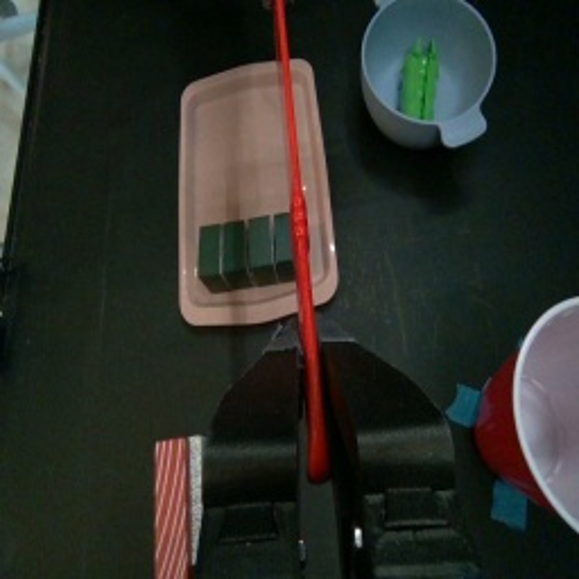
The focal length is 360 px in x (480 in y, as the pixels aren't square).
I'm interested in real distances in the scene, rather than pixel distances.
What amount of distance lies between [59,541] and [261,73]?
1.302 ft

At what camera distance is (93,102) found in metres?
0.427

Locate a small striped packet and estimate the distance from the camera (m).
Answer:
(175, 487), 0.292 m

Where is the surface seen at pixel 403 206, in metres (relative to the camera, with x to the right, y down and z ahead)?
(0.109, -0.065, 0.340)

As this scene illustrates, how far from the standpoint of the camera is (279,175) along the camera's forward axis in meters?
0.366

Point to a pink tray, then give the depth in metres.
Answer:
(227,114), 0.394 metres

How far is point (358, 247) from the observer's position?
33.5 cm

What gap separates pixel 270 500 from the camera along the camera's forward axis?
0.072 meters

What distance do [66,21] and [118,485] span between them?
45.5 cm

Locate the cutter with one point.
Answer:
(297, 204)

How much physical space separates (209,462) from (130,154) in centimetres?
39.3

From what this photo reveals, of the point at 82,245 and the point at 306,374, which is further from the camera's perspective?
the point at 82,245

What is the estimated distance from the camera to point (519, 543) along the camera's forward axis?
26.5cm

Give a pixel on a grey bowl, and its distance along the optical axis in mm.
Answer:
(430, 64), 357 mm

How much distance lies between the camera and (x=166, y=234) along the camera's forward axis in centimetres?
36.5

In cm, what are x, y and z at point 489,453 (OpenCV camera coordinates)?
(14.6, 8.6, 25.9)

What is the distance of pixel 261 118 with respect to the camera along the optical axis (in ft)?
1.269

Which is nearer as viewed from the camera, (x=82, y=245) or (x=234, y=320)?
(x=234, y=320)

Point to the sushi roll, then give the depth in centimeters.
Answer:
(254, 249), 31.0 centimeters

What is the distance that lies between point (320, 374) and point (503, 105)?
1.194 feet

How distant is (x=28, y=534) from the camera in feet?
1.013

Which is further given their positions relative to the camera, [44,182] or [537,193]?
[44,182]
